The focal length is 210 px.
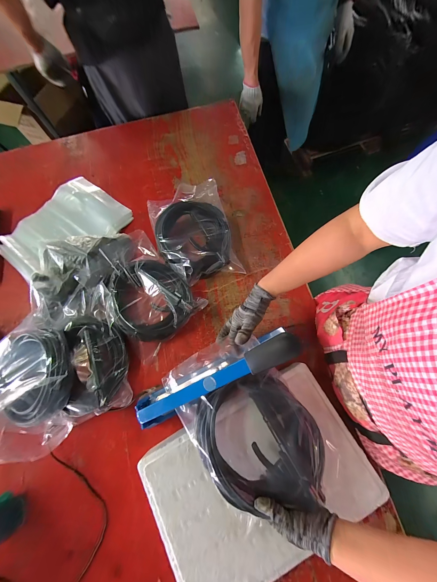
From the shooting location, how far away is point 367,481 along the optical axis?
403 millimetres

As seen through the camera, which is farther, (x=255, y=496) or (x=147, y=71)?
(x=147, y=71)

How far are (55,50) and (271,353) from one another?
1.266 metres

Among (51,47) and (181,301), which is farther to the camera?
(51,47)

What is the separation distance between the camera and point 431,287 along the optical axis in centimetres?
20.9

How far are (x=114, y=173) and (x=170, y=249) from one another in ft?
1.400

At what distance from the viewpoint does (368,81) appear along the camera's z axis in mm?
996

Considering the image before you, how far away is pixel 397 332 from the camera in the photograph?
23.1 cm

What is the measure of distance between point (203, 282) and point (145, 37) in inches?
36.36

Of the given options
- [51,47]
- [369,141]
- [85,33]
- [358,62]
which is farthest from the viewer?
[369,141]

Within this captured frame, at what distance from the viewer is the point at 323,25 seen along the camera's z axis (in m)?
0.724

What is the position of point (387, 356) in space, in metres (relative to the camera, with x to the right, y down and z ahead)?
(0.198, 0.077, 0.250)

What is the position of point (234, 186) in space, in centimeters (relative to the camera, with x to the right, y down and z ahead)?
(5.5, -35.3, 72.1)

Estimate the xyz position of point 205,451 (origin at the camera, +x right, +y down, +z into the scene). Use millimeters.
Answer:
(-24, 297, 395)

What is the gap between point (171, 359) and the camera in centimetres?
56.8

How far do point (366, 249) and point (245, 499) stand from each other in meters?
0.467

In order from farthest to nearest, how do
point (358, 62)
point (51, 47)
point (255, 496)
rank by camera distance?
point (358, 62)
point (51, 47)
point (255, 496)

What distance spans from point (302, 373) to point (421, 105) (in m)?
1.628

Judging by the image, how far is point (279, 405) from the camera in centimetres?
41.1

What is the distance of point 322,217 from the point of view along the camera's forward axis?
64.62 inches

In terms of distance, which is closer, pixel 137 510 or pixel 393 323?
pixel 393 323

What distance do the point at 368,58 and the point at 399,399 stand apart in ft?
4.619

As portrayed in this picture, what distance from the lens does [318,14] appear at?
671 mm
